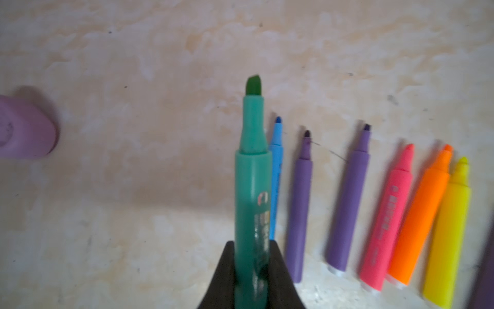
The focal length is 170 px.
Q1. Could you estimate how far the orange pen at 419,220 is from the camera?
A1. That's 6 in.

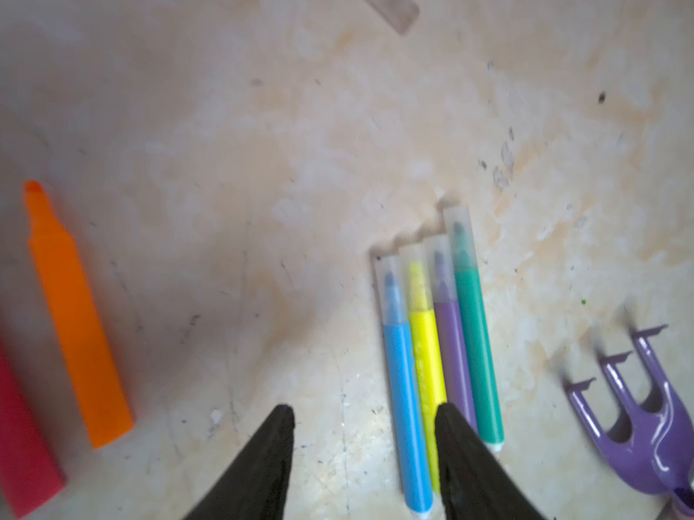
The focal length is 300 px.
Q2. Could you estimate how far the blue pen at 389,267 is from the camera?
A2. That's 7 in.

